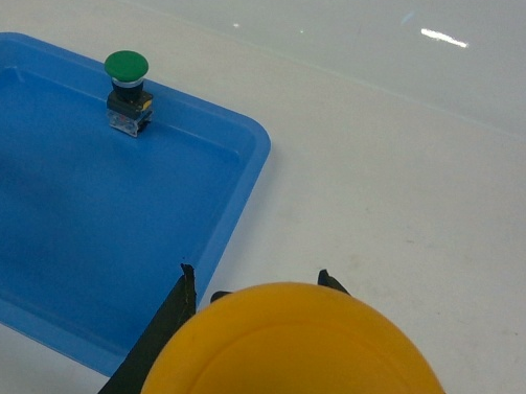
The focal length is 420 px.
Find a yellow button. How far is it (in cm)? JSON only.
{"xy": [293, 368], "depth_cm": 6.3}
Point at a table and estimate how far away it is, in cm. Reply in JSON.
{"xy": [397, 175], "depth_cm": 43.4}
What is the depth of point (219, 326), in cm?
7.0
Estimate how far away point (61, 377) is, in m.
0.28
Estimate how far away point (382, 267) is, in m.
0.36
